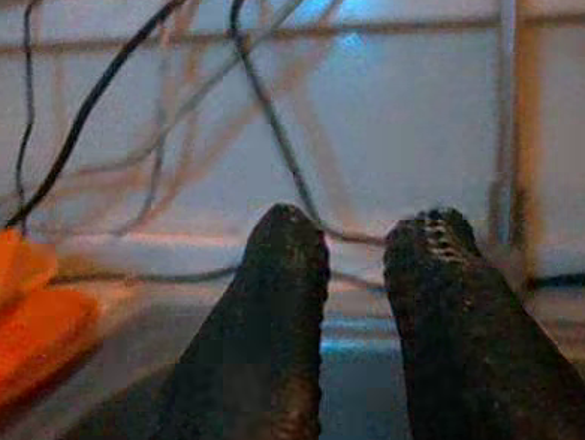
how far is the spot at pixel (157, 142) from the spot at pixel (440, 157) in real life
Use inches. 9.1 inches.
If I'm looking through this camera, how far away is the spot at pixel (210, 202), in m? 0.512 meters.
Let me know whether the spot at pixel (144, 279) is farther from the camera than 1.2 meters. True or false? False.
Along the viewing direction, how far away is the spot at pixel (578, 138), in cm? 42.1 centimeters.
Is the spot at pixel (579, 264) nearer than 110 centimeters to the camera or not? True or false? True.
